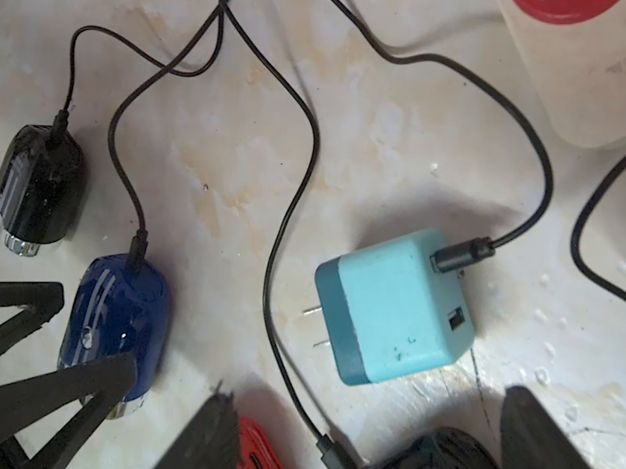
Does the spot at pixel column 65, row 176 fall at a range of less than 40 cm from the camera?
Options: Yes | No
Yes
